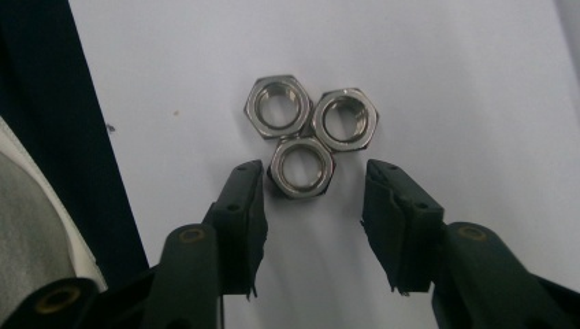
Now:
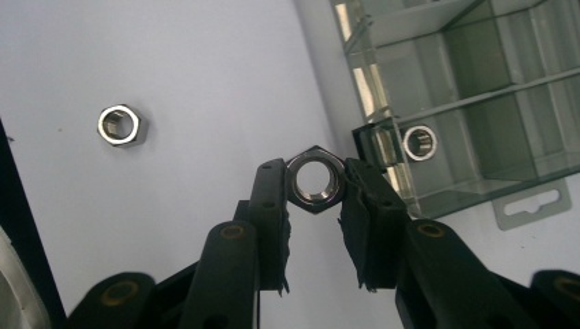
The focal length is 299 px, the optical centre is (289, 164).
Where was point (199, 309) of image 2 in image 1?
on the gripper
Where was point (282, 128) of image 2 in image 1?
[507, 108]
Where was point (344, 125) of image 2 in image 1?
out of view
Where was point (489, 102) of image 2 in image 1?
out of view
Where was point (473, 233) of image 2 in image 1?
out of view
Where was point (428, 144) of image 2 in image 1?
out of view
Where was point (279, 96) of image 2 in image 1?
[502, 58]
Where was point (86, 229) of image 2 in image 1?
hidden
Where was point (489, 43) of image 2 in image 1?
out of view
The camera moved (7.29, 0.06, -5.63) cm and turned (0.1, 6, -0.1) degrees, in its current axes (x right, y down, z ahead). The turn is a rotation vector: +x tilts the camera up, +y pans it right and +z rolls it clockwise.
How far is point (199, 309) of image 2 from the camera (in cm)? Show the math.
In image 1: it moves with the camera, so can't triangulate
Depth by eye ~ 4.7 cm
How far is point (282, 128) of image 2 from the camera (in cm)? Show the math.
In image 1: (507, 108)
Lens distortion: small
With the camera's turn undone = (507, 108) rotated by (-0.1, -6, 0.1) degrees = (462, 113)
Disparity in x = 462 - 282 = 180 px
Pixels from centre = 462 - 289 = 173 px
Depth = (focal length * move right - pixels from centre * move ahead) / disparity = (299 * 7.29 - 173 * (-5.63)) / 180 = (2179.71 - (-973.99)) / 180 = 3153.7 / 180 = 17.5 cm
